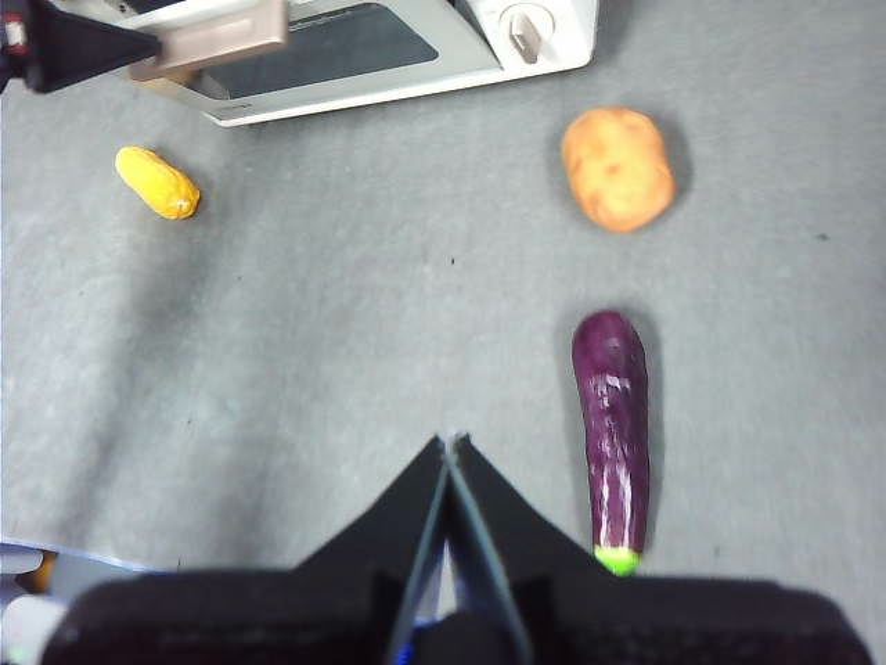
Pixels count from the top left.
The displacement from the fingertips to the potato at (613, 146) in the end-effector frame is 101 mm right, 38 mm up and 294 mm forward.
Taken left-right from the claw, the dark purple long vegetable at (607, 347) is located 92 mm right.
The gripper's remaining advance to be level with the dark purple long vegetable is 230 mm.
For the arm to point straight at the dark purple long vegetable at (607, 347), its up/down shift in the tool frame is 72 mm down.
